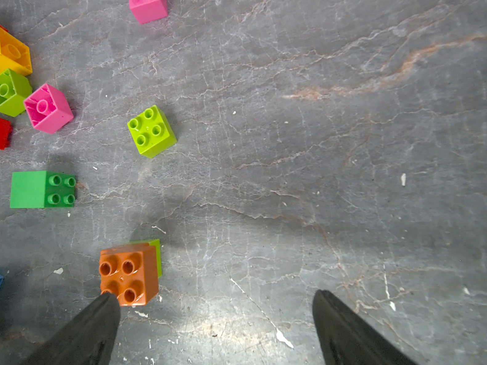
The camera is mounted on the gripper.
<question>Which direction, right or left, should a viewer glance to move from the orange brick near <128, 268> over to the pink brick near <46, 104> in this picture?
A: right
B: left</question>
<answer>B</answer>
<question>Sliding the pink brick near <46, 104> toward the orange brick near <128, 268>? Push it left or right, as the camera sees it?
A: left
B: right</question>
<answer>B</answer>
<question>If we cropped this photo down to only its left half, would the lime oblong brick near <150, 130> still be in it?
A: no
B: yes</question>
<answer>B</answer>
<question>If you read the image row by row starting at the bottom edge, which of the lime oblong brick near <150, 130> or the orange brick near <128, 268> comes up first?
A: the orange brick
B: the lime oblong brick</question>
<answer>A</answer>
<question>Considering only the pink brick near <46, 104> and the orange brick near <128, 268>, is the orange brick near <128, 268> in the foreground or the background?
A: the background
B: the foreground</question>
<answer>B</answer>
